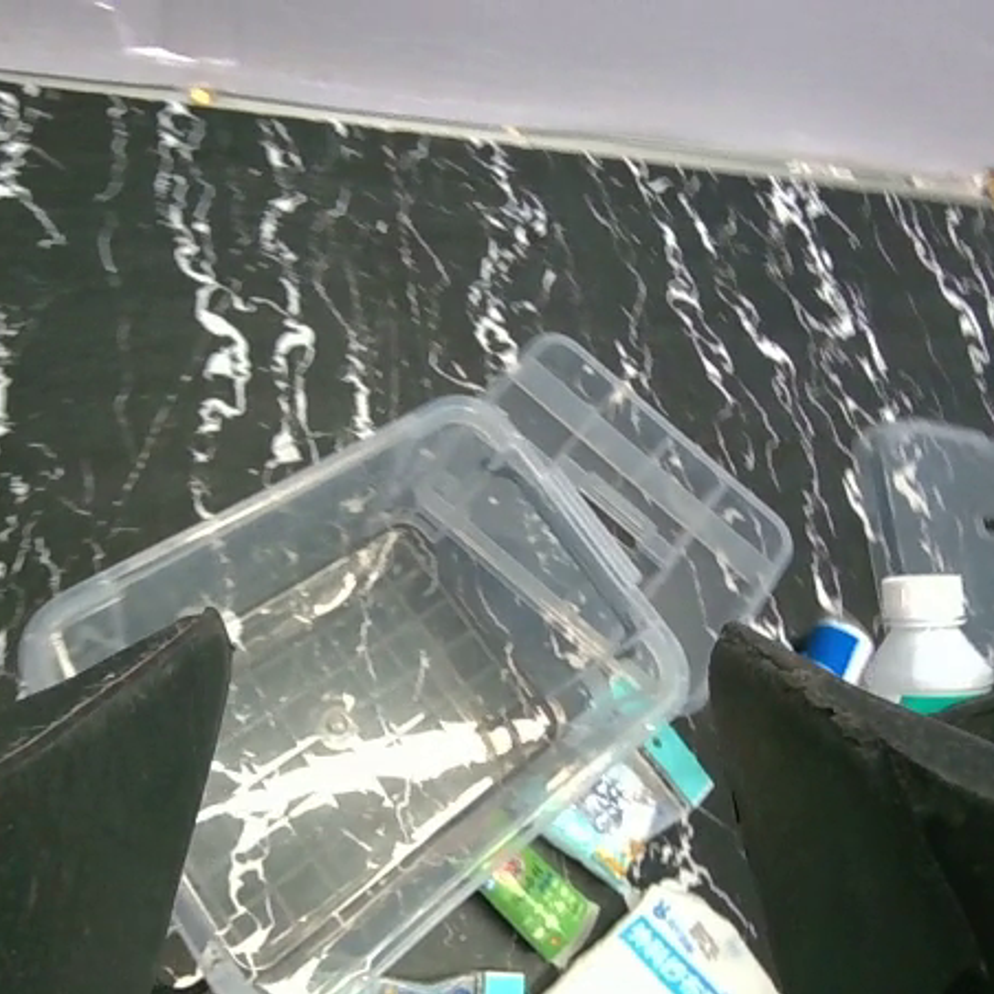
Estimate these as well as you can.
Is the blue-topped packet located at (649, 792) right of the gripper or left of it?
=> Right, that's it.
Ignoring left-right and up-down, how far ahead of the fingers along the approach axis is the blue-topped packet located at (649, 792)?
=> 10.3 centimeters.
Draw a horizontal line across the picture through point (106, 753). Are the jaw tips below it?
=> No.
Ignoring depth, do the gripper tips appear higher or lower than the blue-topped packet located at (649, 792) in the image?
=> In the image, the gripper tips appear higher than the blue-topped packet located at (649, 792).
